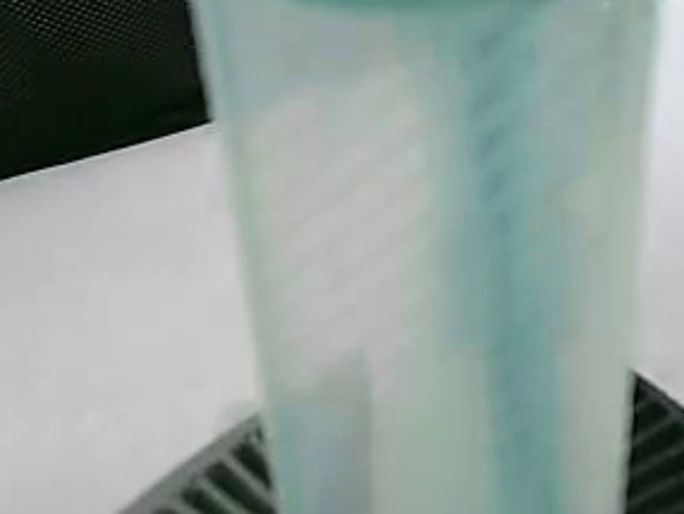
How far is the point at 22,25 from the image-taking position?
2.096 ft

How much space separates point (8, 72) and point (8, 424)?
360mm

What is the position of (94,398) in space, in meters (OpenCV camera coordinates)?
(-0.076, 0.043, 0.348)

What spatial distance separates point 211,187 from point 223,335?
0.328 feet

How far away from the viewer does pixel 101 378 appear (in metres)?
0.355

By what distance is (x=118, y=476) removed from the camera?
317 mm

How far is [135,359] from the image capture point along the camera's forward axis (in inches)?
14.14

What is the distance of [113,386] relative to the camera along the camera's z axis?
0.351m

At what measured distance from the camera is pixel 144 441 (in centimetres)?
32.8

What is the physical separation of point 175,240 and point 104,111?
288 millimetres

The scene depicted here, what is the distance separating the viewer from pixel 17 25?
2.096ft

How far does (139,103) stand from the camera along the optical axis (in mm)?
680

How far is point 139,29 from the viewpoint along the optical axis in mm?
655

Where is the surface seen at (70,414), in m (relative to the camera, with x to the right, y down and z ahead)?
(-0.082, 0.047, 0.342)

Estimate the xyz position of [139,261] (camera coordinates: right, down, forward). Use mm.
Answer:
(-74, 1, 406)
